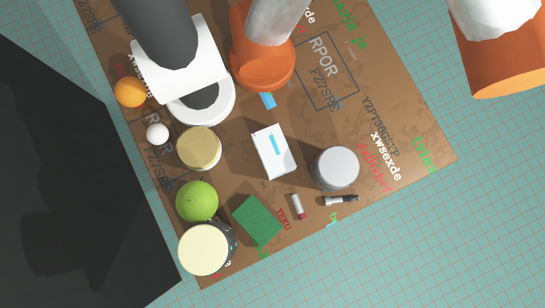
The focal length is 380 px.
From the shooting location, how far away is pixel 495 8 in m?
0.37

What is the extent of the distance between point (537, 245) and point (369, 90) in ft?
4.56

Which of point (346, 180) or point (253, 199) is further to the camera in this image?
point (253, 199)

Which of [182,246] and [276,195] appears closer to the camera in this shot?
[182,246]

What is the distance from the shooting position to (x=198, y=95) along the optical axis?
2.146 ft

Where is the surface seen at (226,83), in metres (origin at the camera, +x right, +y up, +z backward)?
(-0.090, 0.138, -0.743)

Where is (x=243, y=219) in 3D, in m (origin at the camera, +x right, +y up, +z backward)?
(-0.055, -0.124, -0.711)

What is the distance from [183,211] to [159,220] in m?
1.05

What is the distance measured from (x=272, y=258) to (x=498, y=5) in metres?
1.41

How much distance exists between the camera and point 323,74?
0.78 meters

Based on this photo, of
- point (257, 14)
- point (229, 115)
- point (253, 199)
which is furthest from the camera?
point (229, 115)

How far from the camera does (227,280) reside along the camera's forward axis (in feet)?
5.30

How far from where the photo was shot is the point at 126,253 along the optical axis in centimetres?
119.4

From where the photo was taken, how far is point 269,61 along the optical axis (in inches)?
25.62

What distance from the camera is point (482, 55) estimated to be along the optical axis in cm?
40.3

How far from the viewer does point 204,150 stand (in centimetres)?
72.2

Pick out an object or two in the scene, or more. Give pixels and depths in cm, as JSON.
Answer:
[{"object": "jar", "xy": [206, 248], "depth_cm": 58.8}, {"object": "can", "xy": [198, 148], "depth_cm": 72.2}, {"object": "ball", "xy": [157, 134], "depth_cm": 72.0}, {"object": "battery", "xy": [298, 206], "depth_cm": 72.6}]

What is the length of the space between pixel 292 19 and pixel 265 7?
43mm
